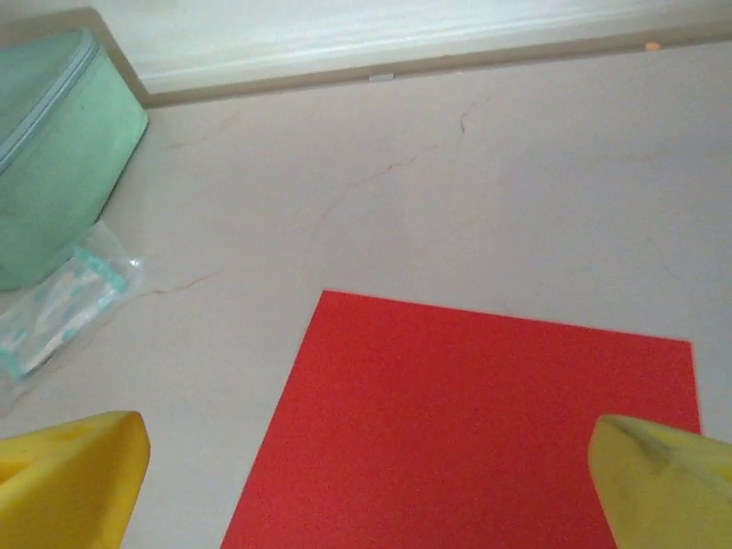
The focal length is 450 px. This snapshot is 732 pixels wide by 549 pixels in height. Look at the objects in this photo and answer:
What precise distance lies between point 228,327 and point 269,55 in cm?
29.5

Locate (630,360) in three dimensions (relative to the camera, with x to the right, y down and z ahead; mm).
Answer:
(130, 42, 216)

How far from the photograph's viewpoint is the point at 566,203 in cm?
28.1

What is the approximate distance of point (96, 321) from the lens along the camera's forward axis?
300mm

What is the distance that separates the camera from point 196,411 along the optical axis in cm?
24.7

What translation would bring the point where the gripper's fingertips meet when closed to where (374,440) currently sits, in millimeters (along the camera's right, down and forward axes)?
(4, 47, 124)

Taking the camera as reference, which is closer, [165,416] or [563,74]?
[165,416]

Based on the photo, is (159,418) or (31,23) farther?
(31,23)

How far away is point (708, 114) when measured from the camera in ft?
0.990

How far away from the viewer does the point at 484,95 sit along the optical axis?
14.26 inches

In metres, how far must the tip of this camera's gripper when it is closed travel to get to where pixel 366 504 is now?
0.129

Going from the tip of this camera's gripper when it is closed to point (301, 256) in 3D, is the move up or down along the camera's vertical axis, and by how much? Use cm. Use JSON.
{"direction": "up", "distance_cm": 4.5}

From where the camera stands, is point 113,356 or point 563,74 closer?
point 113,356

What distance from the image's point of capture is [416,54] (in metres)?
0.415

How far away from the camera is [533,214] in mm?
281

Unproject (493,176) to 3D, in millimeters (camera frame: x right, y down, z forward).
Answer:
(89, -67, 307)

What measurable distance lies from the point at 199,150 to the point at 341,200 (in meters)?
0.161

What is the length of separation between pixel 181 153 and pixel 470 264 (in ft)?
0.923

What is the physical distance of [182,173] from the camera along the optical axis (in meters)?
0.381

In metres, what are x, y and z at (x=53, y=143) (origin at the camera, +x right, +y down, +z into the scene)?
(-0.228, -0.096, 0.327)

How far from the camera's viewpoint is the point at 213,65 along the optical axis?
17.86 inches

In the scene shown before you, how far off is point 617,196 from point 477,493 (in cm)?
19.7

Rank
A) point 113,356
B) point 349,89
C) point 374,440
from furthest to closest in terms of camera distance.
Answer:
point 349,89 → point 113,356 → point 374,440

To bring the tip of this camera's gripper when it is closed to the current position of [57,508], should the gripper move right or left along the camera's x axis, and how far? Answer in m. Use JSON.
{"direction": "left", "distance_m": 0.049}

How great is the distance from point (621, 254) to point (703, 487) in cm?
21.5

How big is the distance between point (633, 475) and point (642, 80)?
0.352 metres

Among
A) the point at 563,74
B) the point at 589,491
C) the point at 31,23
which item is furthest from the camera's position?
the point at 31,23
